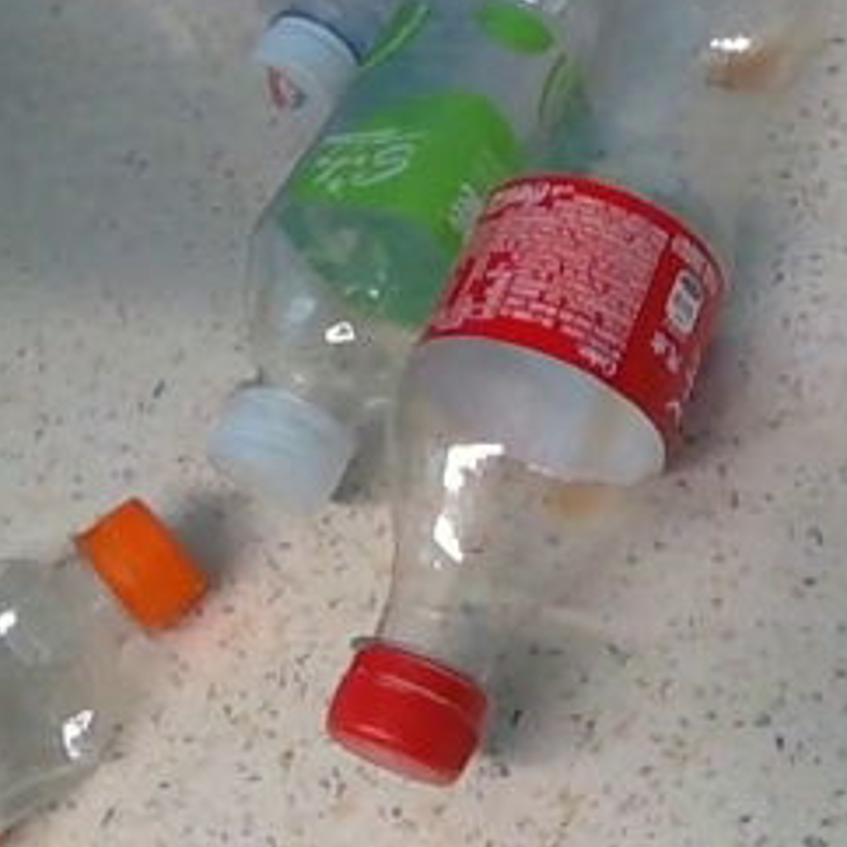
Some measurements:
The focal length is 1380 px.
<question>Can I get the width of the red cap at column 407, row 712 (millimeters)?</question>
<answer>30 mm</answer>
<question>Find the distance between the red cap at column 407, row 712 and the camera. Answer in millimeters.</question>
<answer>265 mm</answer>
